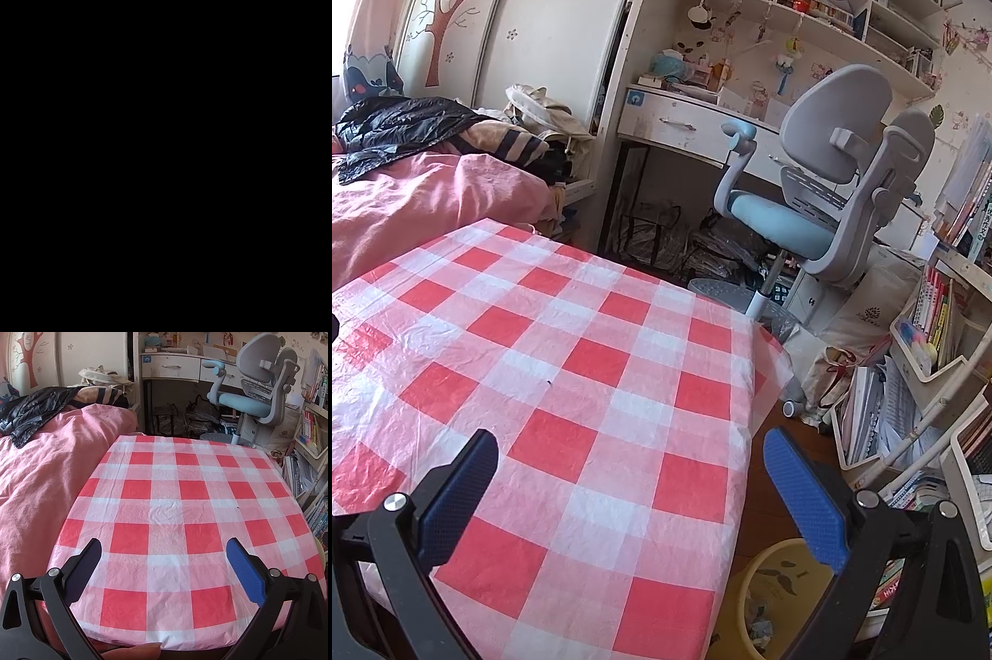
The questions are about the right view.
The distance from the camera to the yellow bin located at (760, 587) exceeds that to the point at (530, 571) by 27.1 cm.
Depth-wise, of the point at (866, 369) and the table located at (577, 367), the nearer is the table located at (577, 367).
The point at (664, 68) lies at roughly 108.2 cm from the camera.
When the point at (818, 414) and the point at (610, 348) are compared by distance to the camera, the closer is the point at (610, 348).
A straight line from the yellow bin located at (760, 587) to the table located at (577, 367) would be 49.2 cm long.
Measured from the camera, the point at (564, 230) is 114.6 cm away.
The image puts the point at (421, 250) at a depth of 38.9 cm.
The distance from the point at (610, 348) to the point at (664, 68) is 134.6 cm.
